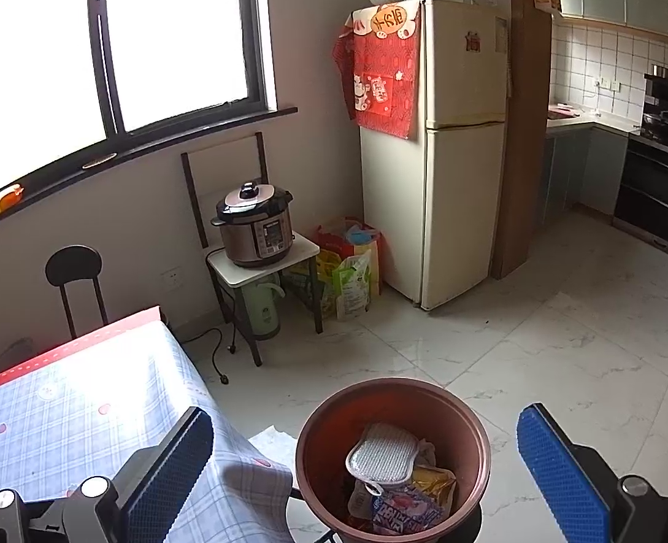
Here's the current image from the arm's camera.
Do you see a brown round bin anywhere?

yep

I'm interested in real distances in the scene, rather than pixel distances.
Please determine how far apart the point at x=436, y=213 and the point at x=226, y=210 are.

0.82 m

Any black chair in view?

yep

